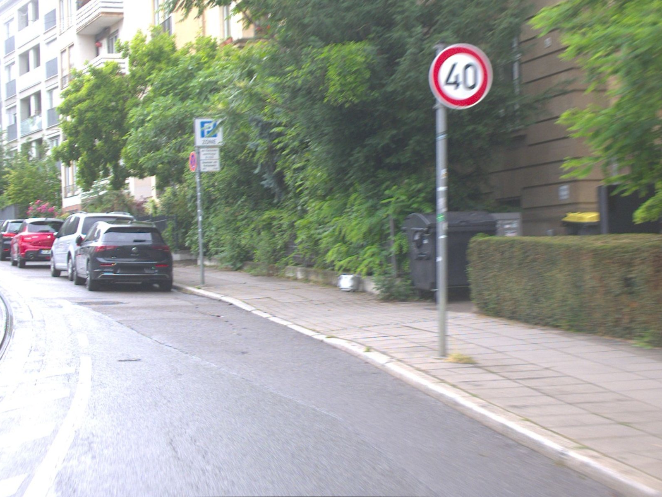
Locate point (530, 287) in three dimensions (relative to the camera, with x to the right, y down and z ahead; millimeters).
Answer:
(2373, 458, 16942)

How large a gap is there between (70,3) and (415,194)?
52.3 metres

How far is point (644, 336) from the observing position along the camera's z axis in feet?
46.0

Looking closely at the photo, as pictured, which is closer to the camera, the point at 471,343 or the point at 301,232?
the point at 471,343

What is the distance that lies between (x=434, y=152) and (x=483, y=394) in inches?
476

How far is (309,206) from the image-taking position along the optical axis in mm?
29529

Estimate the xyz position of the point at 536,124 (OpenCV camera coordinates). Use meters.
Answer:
(3.41, -2.05, 23.61)

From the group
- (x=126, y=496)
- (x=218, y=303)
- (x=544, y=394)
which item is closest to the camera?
(x=126, y=496)

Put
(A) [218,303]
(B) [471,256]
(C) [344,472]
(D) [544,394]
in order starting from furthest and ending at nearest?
(A) [218,303] → (B) [471,256] → (D) [544,394] → (C) [344,472]

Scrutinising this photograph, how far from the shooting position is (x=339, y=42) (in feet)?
79.1

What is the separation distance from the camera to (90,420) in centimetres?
1151

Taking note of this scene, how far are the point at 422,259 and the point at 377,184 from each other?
6.05 feet

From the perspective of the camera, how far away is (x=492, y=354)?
50.0ft

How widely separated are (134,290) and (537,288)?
14.0 meters

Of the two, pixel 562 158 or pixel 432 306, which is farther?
pixel 562 158

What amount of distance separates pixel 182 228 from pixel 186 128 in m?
7.05

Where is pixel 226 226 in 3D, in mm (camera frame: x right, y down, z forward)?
(-2766, -576, 37409)

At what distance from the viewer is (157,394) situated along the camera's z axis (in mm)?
13170

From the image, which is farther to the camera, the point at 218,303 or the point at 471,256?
the point at 218,303

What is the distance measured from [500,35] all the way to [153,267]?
29.6 ft

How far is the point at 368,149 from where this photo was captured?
80.3 feet

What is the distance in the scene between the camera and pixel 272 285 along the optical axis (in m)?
31.8

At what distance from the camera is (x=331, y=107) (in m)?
23.7
